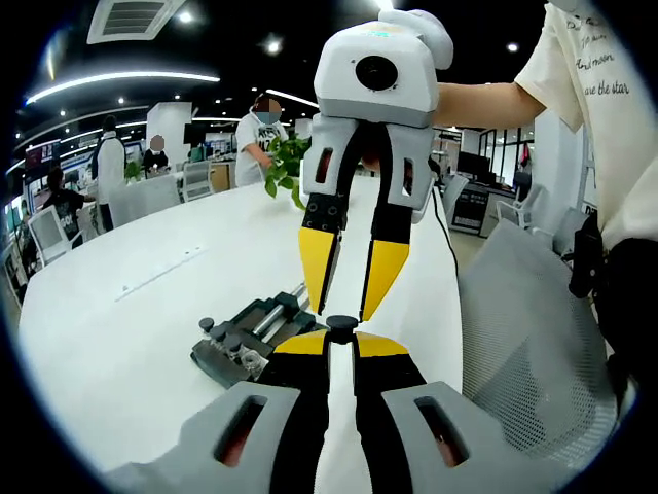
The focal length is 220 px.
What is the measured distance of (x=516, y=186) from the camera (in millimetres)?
1854

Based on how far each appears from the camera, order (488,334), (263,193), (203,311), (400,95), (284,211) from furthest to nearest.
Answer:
(263,193)
(284,211)
(203,311)
(488,334)
(400,95)

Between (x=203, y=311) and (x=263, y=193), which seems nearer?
(x=203, y=311)

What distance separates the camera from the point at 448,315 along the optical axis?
305 mm

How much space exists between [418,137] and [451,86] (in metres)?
0.15

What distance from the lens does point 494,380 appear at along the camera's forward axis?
16.9 cm

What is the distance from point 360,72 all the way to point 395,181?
0.221 feet

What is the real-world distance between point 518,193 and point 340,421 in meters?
2.75

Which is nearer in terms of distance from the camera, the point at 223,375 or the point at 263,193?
the point at 223,375

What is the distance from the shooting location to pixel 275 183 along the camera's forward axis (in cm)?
74.2

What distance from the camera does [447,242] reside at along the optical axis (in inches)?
22.99

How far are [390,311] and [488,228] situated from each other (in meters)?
2.71

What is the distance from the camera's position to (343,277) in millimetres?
406

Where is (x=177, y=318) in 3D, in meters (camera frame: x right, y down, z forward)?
(-0.253, 0.126, 0.257)

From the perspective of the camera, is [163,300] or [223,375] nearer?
[223,375]

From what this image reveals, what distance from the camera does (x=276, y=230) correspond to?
61.6 centimetres

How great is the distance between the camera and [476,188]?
221.5cm

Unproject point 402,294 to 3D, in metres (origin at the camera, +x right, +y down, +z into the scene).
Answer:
(0.114, 0.098, 0.361)

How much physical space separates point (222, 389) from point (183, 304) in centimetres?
18.7

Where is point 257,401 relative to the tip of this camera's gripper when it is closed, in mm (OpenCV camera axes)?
(-29, -6, -64)

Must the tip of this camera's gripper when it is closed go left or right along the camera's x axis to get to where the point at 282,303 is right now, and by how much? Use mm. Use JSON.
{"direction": "left", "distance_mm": 76}

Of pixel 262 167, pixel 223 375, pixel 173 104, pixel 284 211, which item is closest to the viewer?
pixel 223 375

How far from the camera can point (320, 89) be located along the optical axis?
0.361 ft

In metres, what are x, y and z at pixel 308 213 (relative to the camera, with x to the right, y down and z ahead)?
(-0.017, -0.015, 0.127)

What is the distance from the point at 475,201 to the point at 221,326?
2.83m

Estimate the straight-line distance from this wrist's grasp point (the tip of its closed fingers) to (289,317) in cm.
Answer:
17.2

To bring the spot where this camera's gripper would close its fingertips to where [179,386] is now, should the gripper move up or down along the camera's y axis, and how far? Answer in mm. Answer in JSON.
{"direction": "down", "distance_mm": 114}
